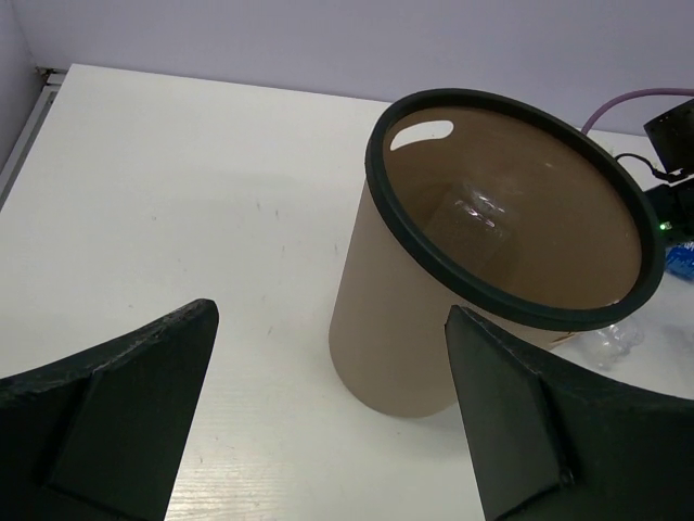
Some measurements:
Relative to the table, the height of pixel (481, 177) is one hundred eighty millimetres.
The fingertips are two hundred seventy-five millimetres off the table.
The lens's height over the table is four hundred six millimetres.
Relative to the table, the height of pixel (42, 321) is zero millimetres.
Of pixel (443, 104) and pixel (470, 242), pixel (470, 242) is lower.
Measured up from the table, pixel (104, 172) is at zero millimetres.
